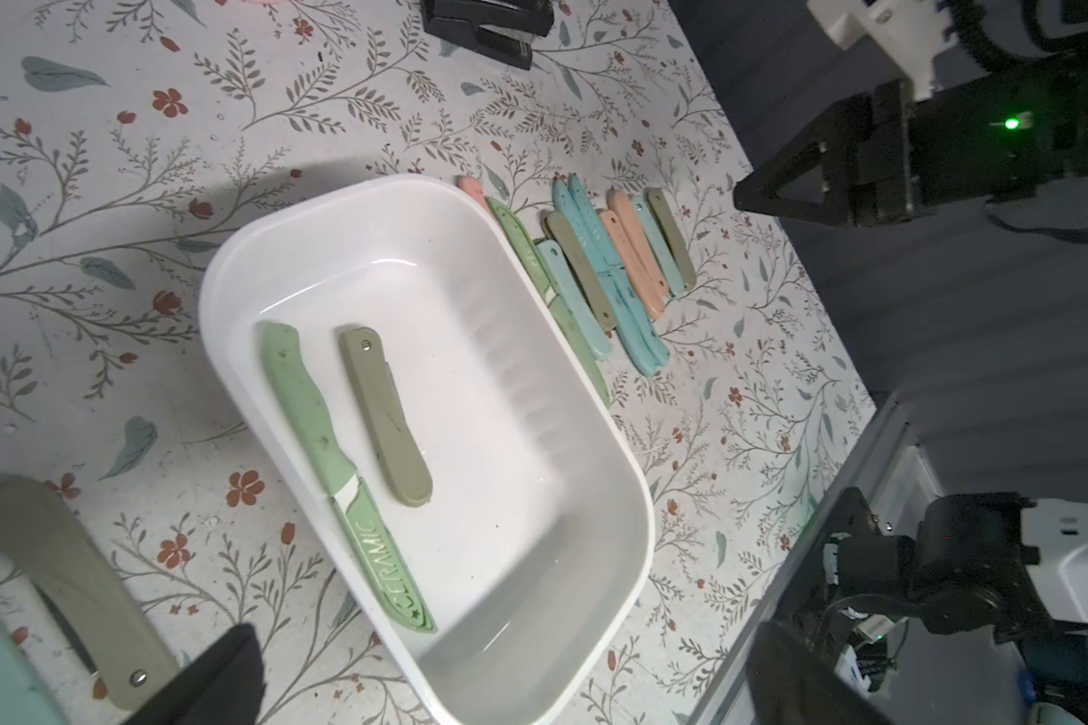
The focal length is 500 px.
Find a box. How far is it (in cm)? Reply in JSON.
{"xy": [524, 460], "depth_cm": 32.8}
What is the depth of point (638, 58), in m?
0.56
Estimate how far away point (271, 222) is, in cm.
21.6
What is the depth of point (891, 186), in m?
0.27
